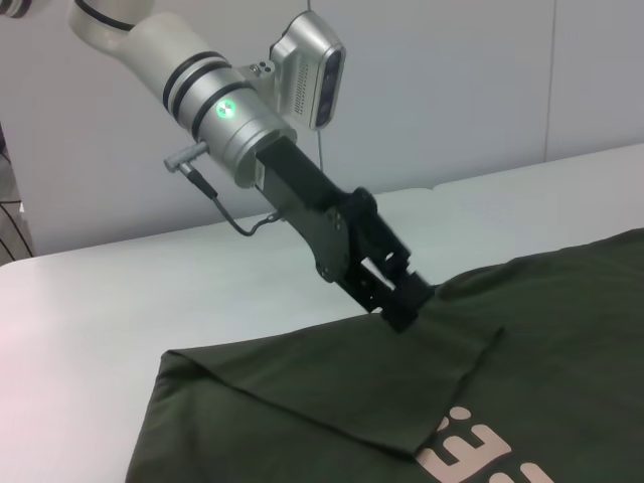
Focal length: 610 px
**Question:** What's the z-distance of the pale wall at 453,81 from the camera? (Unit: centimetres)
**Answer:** That's 91.7cm.

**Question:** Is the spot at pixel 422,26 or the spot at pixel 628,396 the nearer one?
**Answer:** The closer one is the spot at pixel 628,396.

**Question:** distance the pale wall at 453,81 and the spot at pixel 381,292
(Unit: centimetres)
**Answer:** They're about 61.0cm apart.

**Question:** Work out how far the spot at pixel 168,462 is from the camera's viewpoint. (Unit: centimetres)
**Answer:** 39.2cm, roughly.

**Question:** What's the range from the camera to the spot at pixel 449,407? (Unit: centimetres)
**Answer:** Around 42.5cm.

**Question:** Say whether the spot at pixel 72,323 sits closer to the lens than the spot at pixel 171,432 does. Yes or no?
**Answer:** no

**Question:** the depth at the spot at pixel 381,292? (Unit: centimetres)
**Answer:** Somewhere near 39.4cm.

